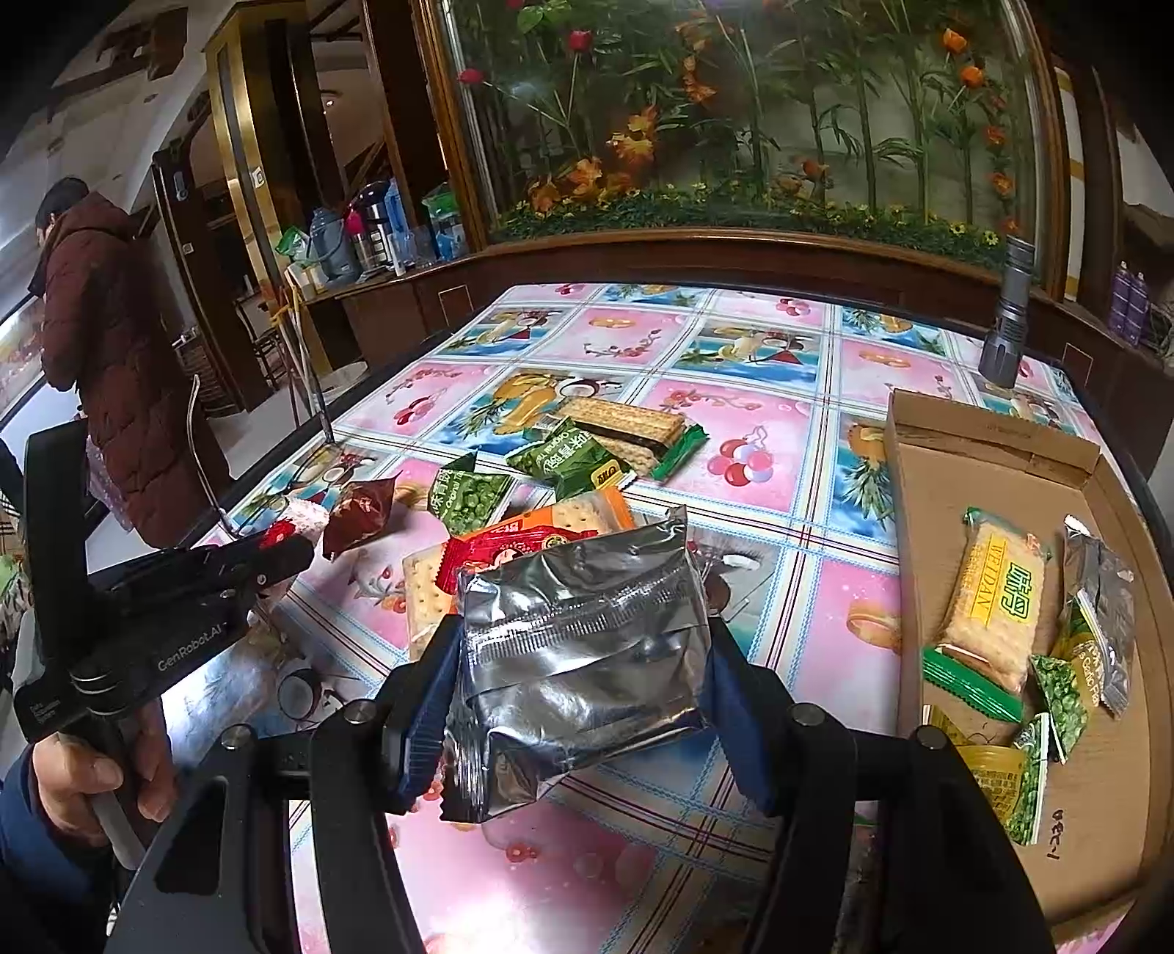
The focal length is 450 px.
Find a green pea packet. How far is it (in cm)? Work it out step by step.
Pixel: (467, 501)
Endpoints: (447, 529), (483, 474)
Size in the image = √((483 − 447)² + (529 − 474)²) = 66 px
Physical size ≈ 3.7 cm
Depth = focal length × physical size / size in the image = 450 × 3.7 / 66 = 25.2 cm
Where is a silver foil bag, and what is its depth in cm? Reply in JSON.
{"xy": [585, 650], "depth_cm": 9.8}
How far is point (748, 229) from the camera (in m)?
0.971
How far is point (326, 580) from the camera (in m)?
0.247
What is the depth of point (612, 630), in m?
0.101
